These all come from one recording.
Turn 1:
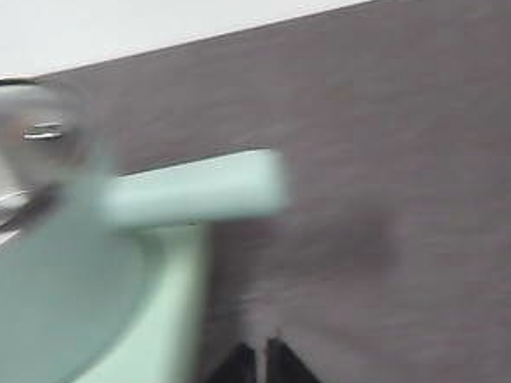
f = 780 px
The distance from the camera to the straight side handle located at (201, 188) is 351mm.
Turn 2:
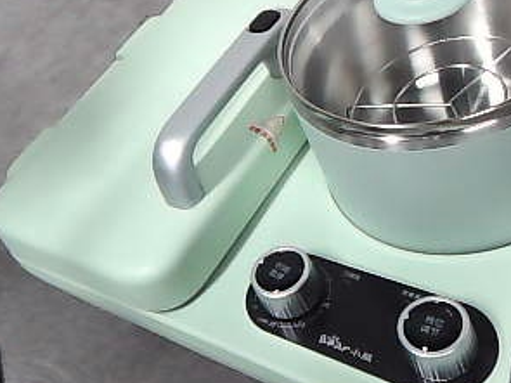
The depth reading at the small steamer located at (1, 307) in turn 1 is 330mm.
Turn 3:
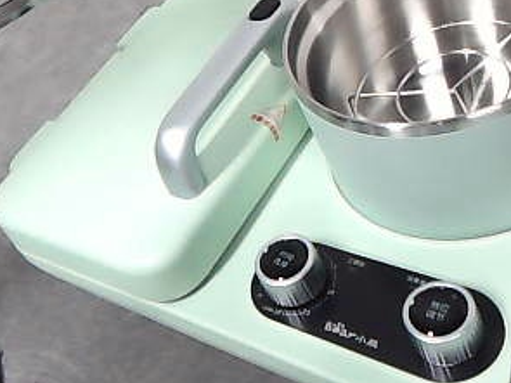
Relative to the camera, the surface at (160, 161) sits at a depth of 423mm.
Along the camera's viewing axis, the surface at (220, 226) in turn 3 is 434mm out.
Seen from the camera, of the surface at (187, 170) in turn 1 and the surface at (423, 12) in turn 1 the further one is the surface at (423, 12) in turn 1.
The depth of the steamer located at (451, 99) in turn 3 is 413mm.
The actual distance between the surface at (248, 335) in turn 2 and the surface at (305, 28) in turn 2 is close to 165mm.
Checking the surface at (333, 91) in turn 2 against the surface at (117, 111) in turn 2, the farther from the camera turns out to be the surface at (117, 111) in turn 2.
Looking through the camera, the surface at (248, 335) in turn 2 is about 405mm away.
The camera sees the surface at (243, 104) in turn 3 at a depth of 453mm.
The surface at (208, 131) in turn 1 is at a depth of 626mm.
